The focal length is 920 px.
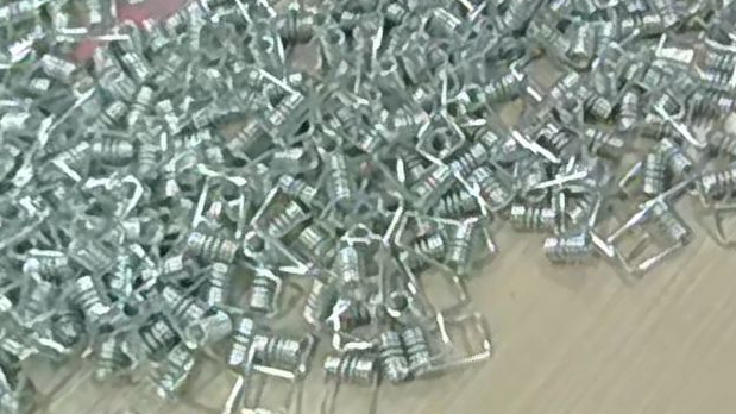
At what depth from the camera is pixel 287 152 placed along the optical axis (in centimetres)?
28.8

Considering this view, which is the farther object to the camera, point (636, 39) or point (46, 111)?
point (46, 111)

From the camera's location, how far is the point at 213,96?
0.991ft

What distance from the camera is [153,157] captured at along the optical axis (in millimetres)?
297

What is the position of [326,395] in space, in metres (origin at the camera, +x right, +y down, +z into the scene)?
(-0.011, 0.052, 0.266)

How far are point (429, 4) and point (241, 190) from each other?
0.083m

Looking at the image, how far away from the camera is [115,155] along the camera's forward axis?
11.81 inches

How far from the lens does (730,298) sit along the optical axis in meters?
0.250

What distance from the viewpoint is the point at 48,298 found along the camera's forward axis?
0.917ft

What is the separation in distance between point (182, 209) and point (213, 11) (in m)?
0.072

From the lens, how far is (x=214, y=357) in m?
0.276

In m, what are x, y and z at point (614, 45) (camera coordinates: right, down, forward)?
(0.077, -0.051, 0.279)

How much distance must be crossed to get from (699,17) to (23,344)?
221mm

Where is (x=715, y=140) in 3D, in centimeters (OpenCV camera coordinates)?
(10.4, -1.9, 26.3)

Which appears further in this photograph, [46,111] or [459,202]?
[46,111]

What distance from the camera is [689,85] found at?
0.269 m

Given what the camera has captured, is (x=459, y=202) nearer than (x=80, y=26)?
Yes

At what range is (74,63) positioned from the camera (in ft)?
1.036

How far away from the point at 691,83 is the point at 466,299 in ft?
0.311

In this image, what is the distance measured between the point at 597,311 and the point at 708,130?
6.4 centimetres

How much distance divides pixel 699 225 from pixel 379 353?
0.099 m
